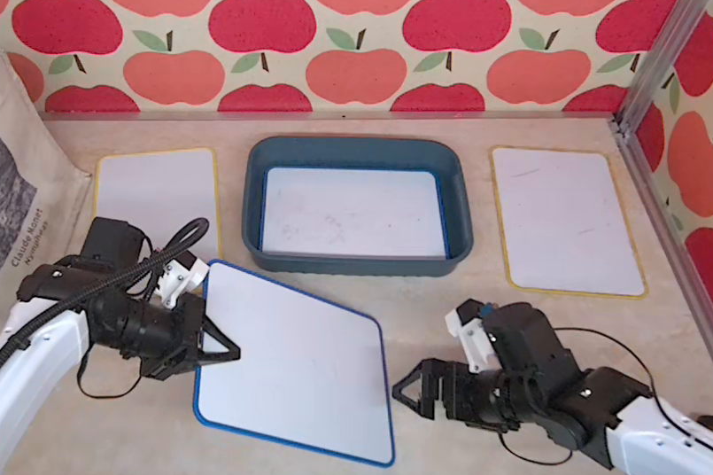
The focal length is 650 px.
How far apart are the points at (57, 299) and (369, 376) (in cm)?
48.9
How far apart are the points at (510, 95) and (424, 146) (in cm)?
26.9
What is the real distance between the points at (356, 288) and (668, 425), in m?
0.496
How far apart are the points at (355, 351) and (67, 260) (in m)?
0.446
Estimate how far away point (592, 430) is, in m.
0.592
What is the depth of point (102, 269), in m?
0.666
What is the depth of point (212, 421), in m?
0.710
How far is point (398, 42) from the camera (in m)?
1.155
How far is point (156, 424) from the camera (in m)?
0.878
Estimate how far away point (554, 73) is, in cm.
120.1
